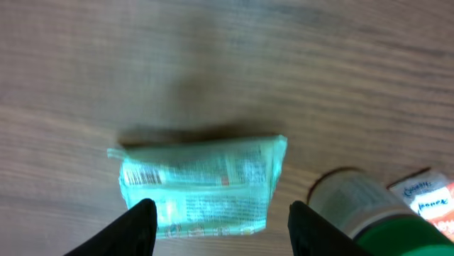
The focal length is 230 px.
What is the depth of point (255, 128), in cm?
18.1
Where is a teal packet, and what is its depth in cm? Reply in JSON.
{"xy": [208, 180], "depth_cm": 15.6}
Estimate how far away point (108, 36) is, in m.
0.15
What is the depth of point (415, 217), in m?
0.15
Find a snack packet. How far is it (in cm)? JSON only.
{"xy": [424, 189], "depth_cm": 20.1}
